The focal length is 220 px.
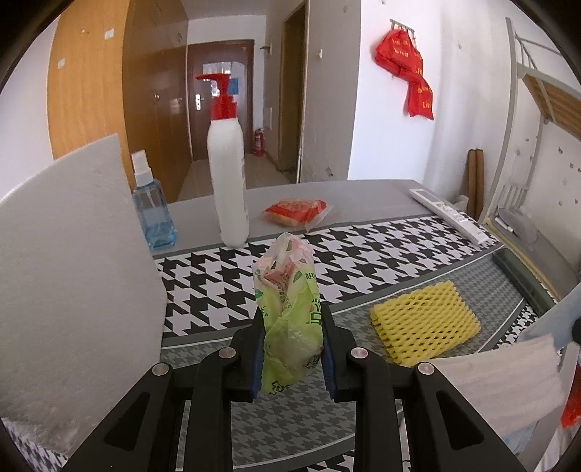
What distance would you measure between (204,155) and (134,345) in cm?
373.8

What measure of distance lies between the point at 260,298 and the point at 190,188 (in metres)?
2.553

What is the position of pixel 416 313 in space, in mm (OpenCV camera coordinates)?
(112, 55, 176)

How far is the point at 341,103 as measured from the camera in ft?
3.753

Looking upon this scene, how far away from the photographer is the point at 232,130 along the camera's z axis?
193 millimetres

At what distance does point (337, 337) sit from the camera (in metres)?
0.090

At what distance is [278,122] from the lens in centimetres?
239.2

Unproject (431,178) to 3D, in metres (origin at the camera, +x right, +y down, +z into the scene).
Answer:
(1.139, -0.609, 1.500)

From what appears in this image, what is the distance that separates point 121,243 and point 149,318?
65mm

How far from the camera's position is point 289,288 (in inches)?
4.23

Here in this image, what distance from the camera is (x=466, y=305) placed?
179 millimetres

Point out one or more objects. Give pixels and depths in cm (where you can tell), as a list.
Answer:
- yellow foam net (425, 327)
- red packet (296, 214): 29.2 cm
- blue spray bottle (153, 211): 23.3 cm
- white pump bottle (227, 182): 21.4 cm
- crumpled green plastic bag (289, 309): 9.8 cm
- white foam box (73, 272)

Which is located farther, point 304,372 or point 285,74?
point 285,74

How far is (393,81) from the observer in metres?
0.945

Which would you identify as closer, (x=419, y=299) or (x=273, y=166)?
(x=419, y=299)

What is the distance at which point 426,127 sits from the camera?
3.925 ft

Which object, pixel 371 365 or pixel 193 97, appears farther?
pixel 193 97

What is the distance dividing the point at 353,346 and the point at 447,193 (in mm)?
2203
